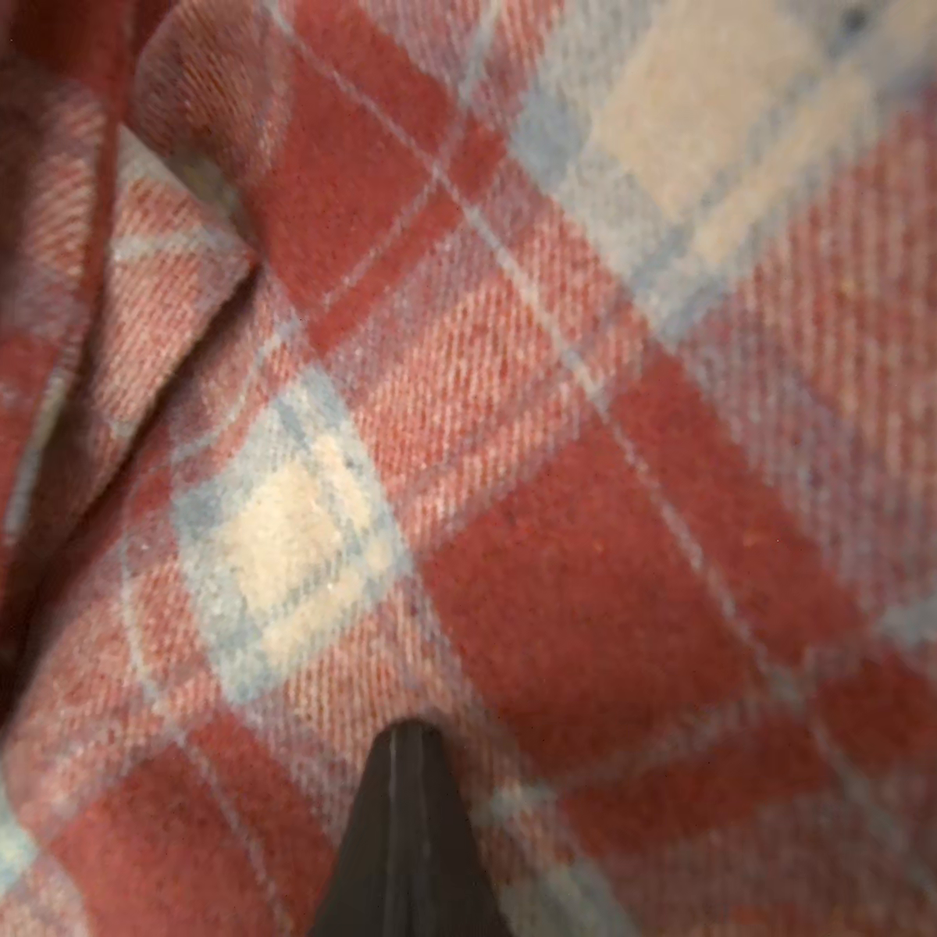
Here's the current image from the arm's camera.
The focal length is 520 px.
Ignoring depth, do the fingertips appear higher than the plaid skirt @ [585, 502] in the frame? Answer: no
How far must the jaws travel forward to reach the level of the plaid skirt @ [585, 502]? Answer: 0.7 cm
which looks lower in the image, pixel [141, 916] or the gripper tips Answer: pixel [141, 916]
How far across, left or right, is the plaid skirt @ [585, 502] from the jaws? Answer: 2.5 cm right
